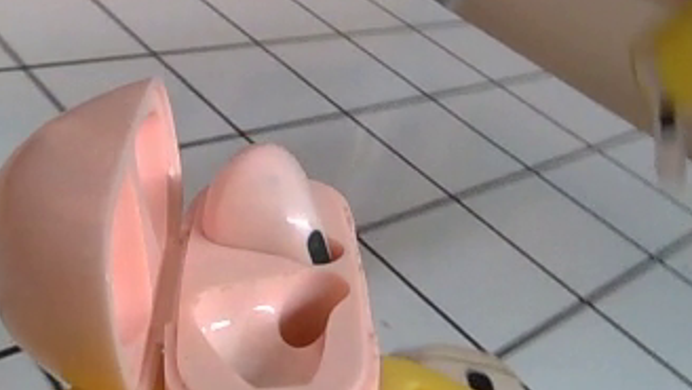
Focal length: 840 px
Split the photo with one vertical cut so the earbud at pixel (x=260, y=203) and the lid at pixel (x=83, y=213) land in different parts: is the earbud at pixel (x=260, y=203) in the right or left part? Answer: Right
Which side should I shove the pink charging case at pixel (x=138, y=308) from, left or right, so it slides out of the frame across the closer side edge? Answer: Right
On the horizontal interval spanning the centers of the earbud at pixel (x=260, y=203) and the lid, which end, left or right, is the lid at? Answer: Left
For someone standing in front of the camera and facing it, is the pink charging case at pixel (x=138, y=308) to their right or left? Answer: Right
